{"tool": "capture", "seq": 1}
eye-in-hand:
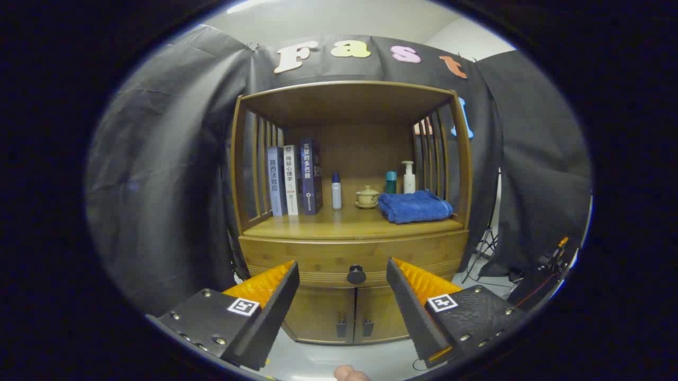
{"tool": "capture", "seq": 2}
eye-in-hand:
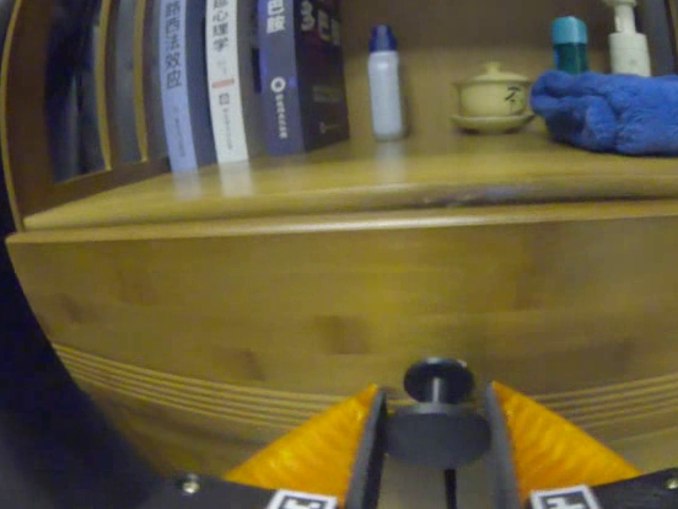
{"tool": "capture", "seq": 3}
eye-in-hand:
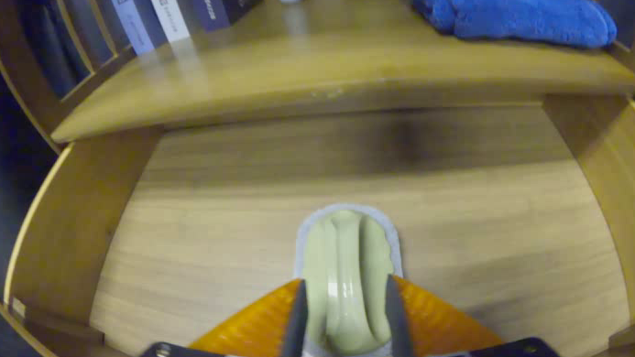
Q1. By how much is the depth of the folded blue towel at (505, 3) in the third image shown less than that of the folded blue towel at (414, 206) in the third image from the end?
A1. 260 millimetres

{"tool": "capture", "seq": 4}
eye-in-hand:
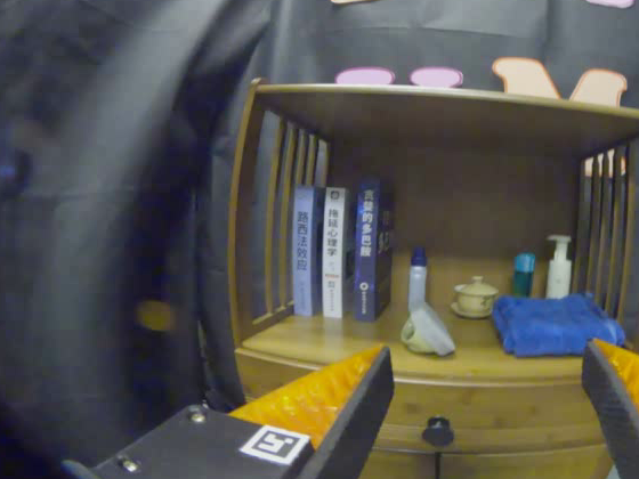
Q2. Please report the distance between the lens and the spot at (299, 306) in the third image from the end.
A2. Approx. 151 millimetres

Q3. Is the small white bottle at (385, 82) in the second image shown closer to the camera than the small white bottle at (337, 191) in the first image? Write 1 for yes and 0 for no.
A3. 1

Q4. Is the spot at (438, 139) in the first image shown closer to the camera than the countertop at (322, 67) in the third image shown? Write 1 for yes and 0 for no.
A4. 0

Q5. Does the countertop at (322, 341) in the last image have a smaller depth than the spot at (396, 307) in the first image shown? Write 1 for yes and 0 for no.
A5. 0

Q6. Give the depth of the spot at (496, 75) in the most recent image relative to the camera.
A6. Approx. 758 millimetres

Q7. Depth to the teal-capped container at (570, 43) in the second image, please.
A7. Approx. 301 millimetres

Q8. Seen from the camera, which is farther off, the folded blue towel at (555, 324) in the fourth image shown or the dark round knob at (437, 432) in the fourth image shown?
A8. The folded blue towel

